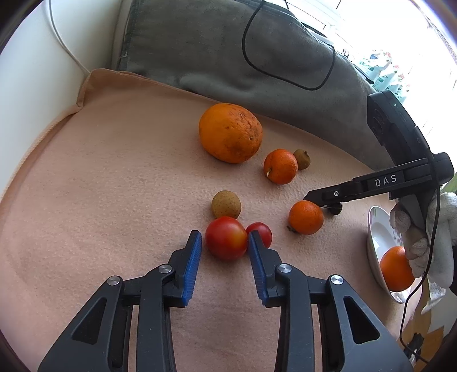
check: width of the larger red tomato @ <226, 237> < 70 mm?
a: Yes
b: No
a
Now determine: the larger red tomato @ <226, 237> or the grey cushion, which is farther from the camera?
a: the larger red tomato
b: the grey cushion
b
